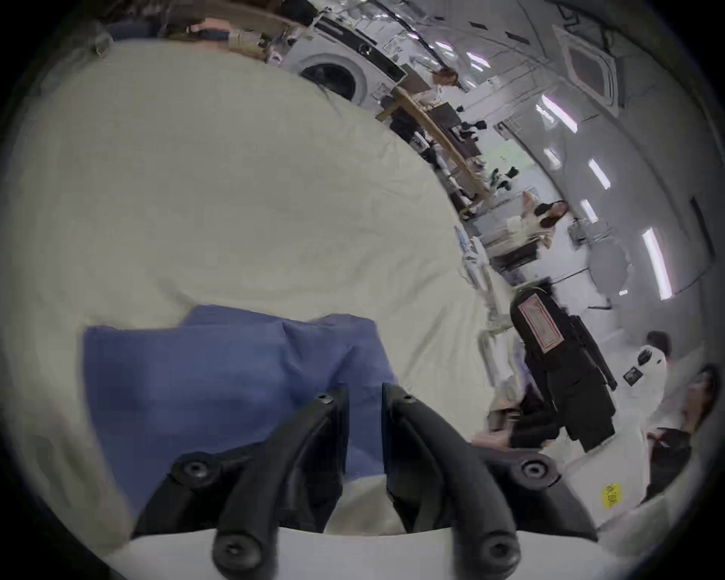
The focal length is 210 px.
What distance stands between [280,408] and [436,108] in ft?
6.530

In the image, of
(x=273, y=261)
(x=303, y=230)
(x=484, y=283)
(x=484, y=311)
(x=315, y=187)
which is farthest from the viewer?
(x=484, y=283)

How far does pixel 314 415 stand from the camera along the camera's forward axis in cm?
7.6

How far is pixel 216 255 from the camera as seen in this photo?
6.03 inches

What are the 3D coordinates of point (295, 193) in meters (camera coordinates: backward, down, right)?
(-0.243, -0.122, -0.085)

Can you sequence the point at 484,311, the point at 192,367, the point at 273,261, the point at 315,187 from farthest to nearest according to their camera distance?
the point at 484,311 > the point at 315,187 > the point at 273,261 > the point at 192,367

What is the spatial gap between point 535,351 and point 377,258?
23.8 cm

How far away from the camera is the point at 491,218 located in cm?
403.0

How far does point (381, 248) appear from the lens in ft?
1.074

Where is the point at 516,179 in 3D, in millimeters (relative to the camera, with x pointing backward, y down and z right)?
(-3385, -2334, 3234)

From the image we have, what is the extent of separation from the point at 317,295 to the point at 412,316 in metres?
0.167

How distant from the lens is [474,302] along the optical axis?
23.11 inches

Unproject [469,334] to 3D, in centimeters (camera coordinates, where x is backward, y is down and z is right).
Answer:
(-48.3, 10.8, 26.3)

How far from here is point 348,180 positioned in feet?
1.117

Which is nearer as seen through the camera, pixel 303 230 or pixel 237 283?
pixel 237 283

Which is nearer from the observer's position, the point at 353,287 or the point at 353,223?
the point at 353,287

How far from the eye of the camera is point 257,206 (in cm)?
19.8

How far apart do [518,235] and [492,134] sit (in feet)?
15.710

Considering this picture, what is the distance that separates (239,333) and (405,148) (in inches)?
36.39

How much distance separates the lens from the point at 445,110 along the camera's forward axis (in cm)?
123.6

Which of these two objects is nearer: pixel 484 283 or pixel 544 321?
pixel 544 321

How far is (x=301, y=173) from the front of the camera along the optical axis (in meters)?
0.265

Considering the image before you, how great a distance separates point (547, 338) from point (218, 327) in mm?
231
